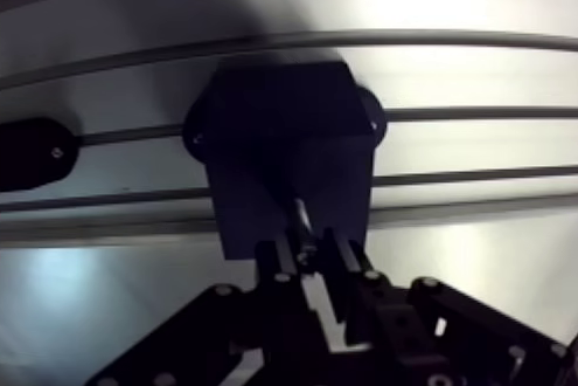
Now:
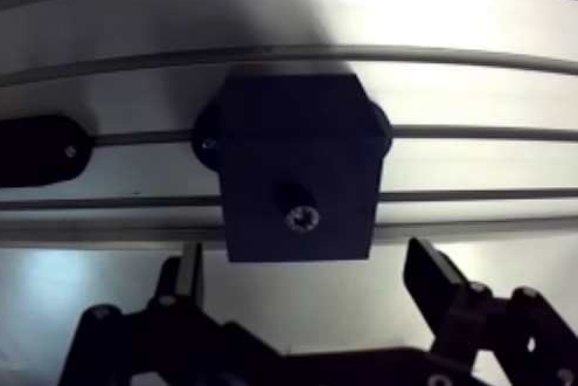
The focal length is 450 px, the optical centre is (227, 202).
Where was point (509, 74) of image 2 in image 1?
[504, 53]
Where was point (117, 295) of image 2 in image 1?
[118, 289]
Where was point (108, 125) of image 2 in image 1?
[92, 125]
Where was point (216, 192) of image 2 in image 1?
[206, 185]
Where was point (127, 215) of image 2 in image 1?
[122, 211]
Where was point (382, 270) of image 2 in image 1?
[381, 253]
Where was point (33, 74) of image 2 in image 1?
[16, 78]
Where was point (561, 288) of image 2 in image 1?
[561, 266]
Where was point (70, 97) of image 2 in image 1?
[55, 99]
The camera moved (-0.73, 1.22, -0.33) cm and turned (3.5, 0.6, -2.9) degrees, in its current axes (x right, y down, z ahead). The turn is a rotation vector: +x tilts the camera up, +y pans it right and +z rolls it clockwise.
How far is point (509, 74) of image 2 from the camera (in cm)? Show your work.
In image 1: (504, 53)
Lens distortion: too large to triangulate
Depth by eye: about 22.4 cm
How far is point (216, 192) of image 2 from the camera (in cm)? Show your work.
In image 1: (206, 185)
Lens distortion: small
Corrected for the turn = (206, 185) rotated by (-3.5, -0.6, 2.9) degrees = (201, 211)
Parallax in y = 211 - 192 = 19 px
Pixels from centre = 211 - 202 = 9 px
Depth = (focal length * move down - pixels from centre * move ahead) / parallax = (450 * 1.22 - 9 * (-0.33)) / 19 = (549 - (-2.97)) / 19 = 551.97 / 19 = 29.1 cm
